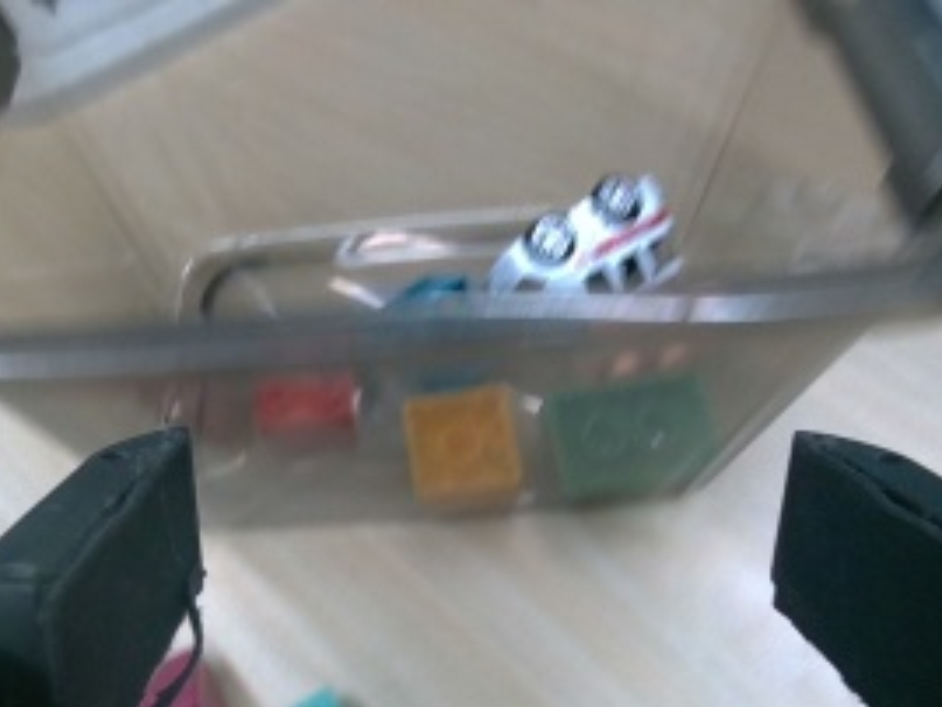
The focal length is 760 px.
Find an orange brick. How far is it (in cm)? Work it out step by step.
Pixel: (460, 425)
Edges: (412, 455), (516, 439)
Apparent span = √((516 - 412)² + (455 - 439)²) = 105 px
Physical span ≈ 2.7 cm
Depth = focal length · physical span / apparent span = 760 · 2.7 / 105 = 19.5 cm
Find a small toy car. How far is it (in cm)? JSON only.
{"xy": [597, 239], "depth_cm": 24.6}
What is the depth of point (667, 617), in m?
0.231
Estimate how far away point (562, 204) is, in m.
0.312
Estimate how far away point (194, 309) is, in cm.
29.8
